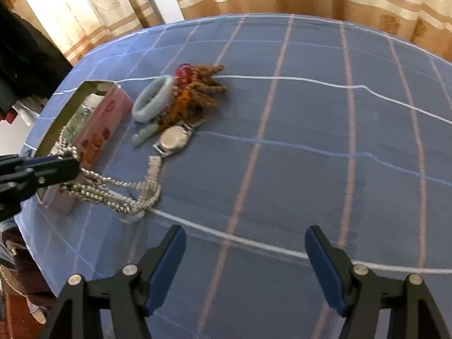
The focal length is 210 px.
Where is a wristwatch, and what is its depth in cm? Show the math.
Location: (174, 138)
Endpoints: (155, 149), (203, 121)
Apparent span = √((203 − 155)² + (149 − 121)²) = 56 px
Real span ≈ 6.1 cm
Depth = focal length × real span / apparent span = 210 × 6.1 / 56 = 22.9 cm
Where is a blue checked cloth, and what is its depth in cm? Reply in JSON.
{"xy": [339, 126], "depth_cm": 18.3}
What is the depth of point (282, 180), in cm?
17.3
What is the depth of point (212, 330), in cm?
13.1
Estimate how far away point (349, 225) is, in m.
0.15
